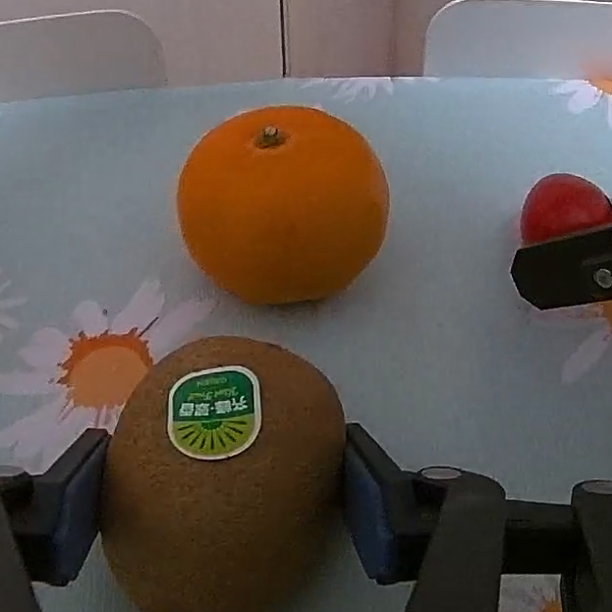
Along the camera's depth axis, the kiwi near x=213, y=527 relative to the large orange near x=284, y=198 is closer.
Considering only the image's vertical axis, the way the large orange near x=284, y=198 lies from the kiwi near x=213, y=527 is up.
